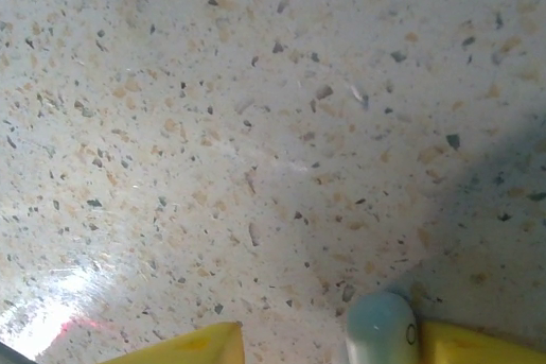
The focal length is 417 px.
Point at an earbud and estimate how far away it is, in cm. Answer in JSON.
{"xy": [379, 342], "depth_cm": 8.3}
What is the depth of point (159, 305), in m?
0.13
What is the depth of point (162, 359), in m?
0.07
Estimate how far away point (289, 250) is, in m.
0.10
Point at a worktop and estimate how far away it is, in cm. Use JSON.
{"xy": [300, 89], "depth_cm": 8.2}
